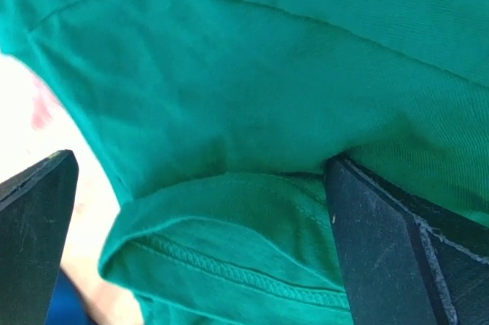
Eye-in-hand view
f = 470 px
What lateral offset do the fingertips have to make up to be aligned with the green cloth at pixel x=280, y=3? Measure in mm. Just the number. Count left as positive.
-21

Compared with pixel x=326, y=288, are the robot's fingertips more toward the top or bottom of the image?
top

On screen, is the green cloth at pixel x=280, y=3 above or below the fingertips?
above

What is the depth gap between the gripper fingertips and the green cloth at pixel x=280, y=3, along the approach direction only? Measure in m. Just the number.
0.023

